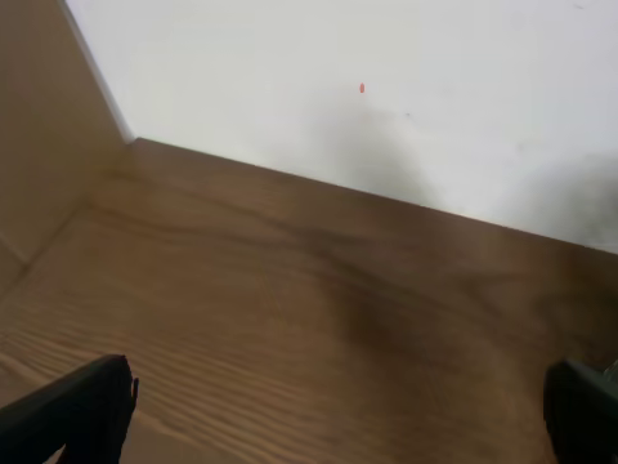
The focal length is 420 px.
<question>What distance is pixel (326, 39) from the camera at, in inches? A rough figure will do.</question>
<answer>16 inches</answer>
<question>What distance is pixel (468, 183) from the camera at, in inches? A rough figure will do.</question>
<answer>20 inches</answer>
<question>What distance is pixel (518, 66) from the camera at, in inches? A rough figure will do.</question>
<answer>14 inches</answer>
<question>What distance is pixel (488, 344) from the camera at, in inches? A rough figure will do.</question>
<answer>18 inches</answer>
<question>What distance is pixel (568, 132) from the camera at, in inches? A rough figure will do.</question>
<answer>16 inches</answer>
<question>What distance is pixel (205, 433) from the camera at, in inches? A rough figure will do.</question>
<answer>17 inches</answer>
